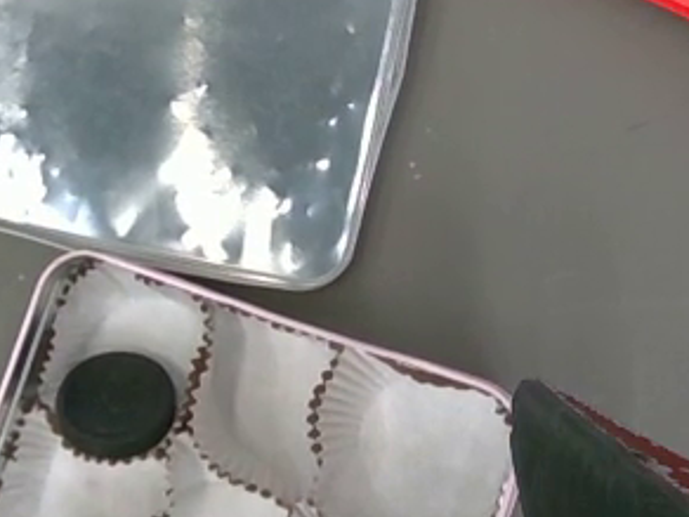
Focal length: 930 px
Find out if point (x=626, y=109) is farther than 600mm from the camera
nope
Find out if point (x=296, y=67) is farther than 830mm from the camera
nope
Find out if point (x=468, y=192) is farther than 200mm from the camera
yep
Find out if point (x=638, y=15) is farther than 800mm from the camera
nope
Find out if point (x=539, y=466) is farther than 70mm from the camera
yep
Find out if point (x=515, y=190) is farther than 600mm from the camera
nope
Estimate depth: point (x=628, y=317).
The distance from the camera to point (x=628, y=317) comes out to 344mm.
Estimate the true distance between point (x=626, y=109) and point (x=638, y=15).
The direct distance between point (x=626, y=109) and point (x=638, y=15) works out to 37mm.
